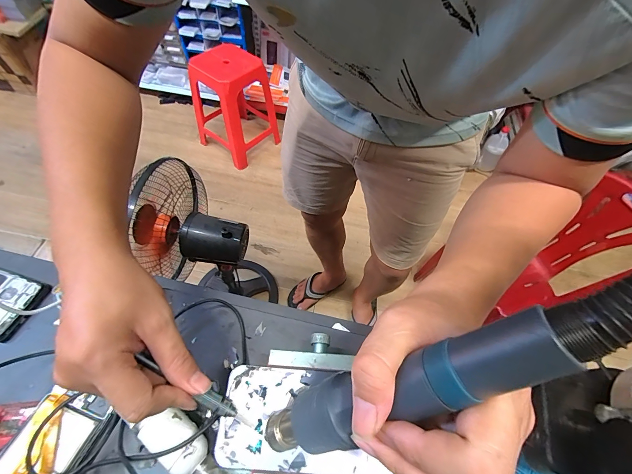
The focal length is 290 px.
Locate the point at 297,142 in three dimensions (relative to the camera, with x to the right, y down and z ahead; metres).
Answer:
(-0.038, -0.192, 0.595)

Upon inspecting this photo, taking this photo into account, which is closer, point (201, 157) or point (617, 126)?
point (617, 126)

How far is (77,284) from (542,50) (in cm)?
38.3

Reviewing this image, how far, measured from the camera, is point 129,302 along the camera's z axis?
0.695ft

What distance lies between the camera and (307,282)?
1.17 m

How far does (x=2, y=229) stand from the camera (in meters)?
1.26

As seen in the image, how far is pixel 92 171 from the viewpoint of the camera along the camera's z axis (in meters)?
0.25

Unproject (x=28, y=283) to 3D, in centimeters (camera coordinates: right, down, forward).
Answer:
(-35.5, 5.8, 36.0)

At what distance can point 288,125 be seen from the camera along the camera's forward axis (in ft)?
2.09

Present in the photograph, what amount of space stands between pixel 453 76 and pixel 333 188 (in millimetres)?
430

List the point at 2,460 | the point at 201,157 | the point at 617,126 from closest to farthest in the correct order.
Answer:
the point at 617,126, the point at 2,460, the point at 201,157

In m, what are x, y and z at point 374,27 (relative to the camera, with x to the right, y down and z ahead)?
(0.050, -0.176, 0.245)

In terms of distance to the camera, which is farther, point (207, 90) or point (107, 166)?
point (207, 90)

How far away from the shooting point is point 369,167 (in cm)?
56.2

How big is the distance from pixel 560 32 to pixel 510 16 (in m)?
0.04

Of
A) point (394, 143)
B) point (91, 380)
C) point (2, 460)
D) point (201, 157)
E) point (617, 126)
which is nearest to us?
point (91, 380)

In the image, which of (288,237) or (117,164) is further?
(288,237)

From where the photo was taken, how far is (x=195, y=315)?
1.191ft

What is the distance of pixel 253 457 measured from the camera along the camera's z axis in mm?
237

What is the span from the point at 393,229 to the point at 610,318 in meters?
0.55

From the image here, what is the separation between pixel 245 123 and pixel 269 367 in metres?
1.59

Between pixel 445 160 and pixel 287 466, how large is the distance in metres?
0.50

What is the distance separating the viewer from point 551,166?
288 mm
